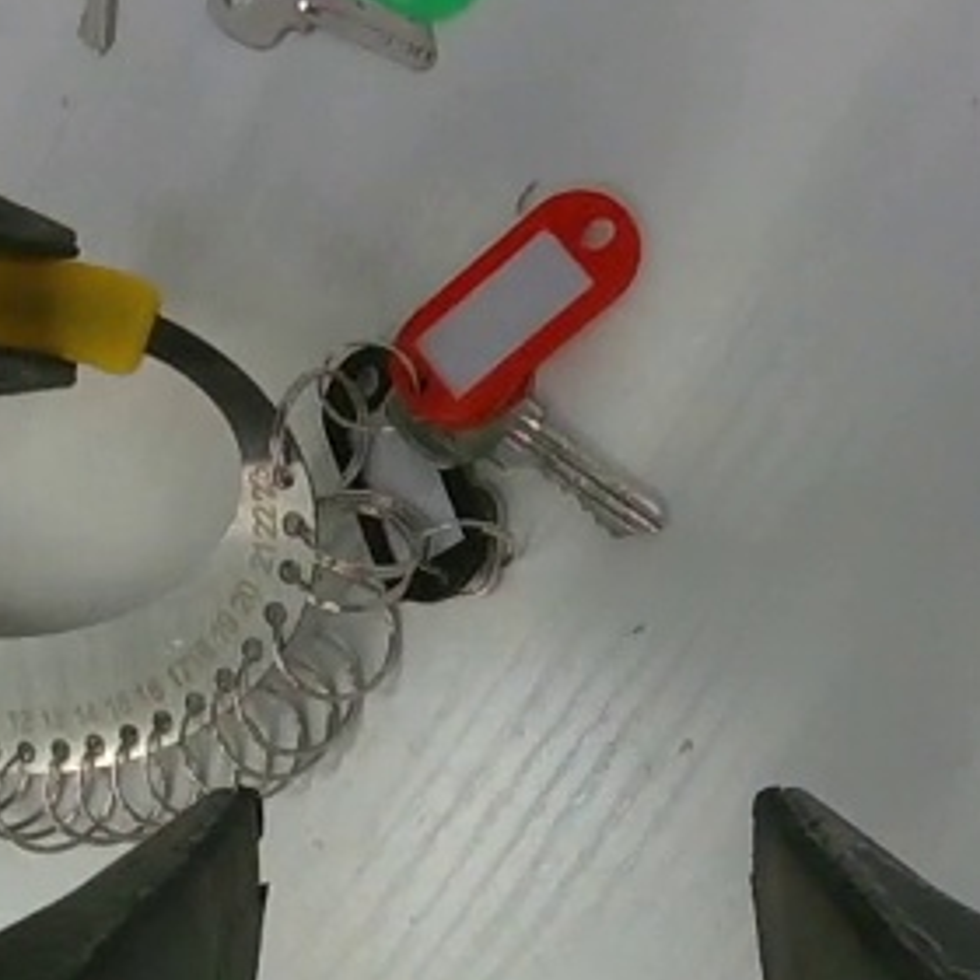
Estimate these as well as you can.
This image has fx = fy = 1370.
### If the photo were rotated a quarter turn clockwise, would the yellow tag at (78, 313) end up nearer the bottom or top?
top

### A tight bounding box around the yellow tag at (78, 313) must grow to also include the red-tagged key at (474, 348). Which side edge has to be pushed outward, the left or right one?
right

